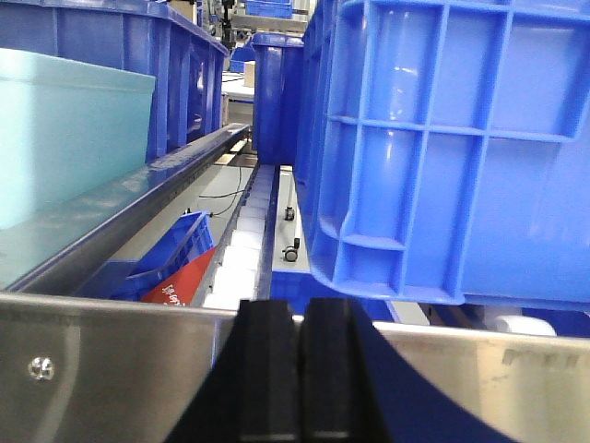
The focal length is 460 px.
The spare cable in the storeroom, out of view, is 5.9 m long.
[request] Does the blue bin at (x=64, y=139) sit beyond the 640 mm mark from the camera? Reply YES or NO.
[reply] NO
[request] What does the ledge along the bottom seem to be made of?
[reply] Shiny metal
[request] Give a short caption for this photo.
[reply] Plastic bins by a metal-edged conveyor
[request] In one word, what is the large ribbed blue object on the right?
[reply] Bin
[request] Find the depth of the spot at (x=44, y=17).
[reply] 460 mm
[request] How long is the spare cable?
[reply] The spare cable is 5.9 m long.
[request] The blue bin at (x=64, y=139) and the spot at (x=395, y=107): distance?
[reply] 223 mm
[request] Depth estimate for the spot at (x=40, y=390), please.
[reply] 168 mm
